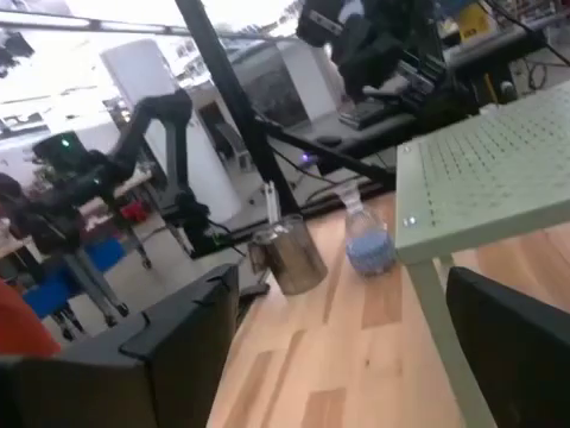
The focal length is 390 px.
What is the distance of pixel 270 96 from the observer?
3924mm

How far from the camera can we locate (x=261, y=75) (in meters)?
3.878

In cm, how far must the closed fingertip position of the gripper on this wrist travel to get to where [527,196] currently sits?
13.4

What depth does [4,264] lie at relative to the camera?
8.323 ft

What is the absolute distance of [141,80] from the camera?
347.5 centimetres

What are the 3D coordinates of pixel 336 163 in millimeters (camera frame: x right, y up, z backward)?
(103, 99, -757)

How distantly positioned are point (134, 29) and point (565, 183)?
4.013m

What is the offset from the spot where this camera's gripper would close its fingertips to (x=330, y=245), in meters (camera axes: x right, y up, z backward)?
(0.060, -0.033, -0.533)

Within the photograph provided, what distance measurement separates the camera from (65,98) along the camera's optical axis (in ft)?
11.995

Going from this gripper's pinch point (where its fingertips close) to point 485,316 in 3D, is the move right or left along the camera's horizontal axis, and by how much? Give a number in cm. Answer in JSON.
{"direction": "right", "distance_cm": 2.8}

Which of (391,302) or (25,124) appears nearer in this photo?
(391,302)

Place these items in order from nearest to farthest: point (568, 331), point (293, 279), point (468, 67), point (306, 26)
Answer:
point (568, 331), point (306, 26), point (293, 279), point (468, 67)

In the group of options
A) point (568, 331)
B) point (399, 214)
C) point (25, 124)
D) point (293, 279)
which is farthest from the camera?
point (25, 124)

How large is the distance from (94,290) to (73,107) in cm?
191.5

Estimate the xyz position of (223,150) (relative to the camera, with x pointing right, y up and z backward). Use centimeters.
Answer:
(-59.9, 62.9, -387.6)

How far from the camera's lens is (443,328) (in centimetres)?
21.0

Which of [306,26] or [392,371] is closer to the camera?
[392,371]

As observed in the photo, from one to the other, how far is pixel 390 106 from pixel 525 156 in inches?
35.74

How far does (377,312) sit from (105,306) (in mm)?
2752

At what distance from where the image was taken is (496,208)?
0.621 feet

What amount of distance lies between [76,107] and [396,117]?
3557 mm

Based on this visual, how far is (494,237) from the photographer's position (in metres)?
0.180

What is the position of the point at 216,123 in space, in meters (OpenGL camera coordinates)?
(-0.659, 0.884, -3.813)

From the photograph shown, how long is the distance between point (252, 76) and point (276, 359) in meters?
3.807

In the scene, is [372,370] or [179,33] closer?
[372,370]

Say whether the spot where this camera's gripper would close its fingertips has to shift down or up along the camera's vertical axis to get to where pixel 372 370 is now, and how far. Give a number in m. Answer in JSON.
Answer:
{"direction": "down", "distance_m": 0.121}

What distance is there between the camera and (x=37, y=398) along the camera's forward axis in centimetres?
3.9
